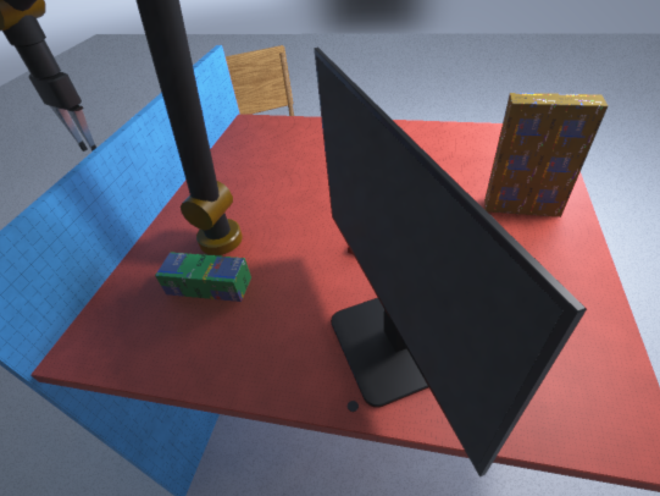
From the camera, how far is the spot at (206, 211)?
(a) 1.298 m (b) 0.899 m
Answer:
b
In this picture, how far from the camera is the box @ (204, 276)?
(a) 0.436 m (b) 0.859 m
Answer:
b
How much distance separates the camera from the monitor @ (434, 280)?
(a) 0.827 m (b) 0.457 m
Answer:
b
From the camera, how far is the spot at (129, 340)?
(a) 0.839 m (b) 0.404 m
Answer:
a
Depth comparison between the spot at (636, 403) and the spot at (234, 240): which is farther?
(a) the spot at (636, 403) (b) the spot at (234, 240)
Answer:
b
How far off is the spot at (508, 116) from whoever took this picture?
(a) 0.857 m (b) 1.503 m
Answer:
a
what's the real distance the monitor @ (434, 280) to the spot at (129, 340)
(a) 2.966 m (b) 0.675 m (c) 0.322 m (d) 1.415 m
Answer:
b
